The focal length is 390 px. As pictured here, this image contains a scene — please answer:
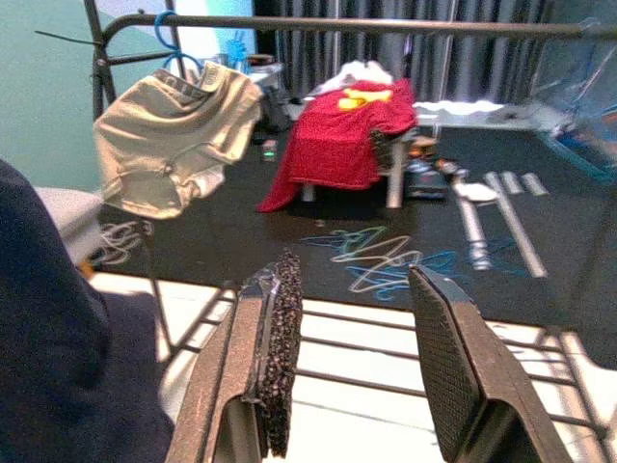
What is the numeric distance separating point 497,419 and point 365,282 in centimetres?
134.0

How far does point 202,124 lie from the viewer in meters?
0.689

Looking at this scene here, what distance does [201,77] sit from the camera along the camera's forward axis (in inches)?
26.95

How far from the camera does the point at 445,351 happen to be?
0.082m

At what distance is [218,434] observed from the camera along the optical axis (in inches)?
2.48

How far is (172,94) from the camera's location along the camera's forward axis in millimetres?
645

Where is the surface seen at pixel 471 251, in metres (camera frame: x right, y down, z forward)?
(0.639, 0.089, 1.547)

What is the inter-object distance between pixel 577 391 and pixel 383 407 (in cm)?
42.3

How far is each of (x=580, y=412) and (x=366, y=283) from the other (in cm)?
67.2

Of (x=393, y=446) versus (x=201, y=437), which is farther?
(x=393, y=446)

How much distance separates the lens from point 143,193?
2.197 feet

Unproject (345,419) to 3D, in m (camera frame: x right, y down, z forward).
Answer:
(0.086, 0.447, 0.926)

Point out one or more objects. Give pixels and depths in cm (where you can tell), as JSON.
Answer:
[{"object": "beige garment", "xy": [174, 134], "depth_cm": 67.0}, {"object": "blue hanger", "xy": [157, 30]}, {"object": "red garment", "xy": [342, 130]}, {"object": "black clothes rack", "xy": [328, 24]}]

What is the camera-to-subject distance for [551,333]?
1.047m

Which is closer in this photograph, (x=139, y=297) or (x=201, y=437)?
(x=201, y=437)

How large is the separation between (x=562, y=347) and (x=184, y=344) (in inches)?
36.82

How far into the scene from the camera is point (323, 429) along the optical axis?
2.963ft

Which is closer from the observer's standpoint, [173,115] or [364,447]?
[173,115]
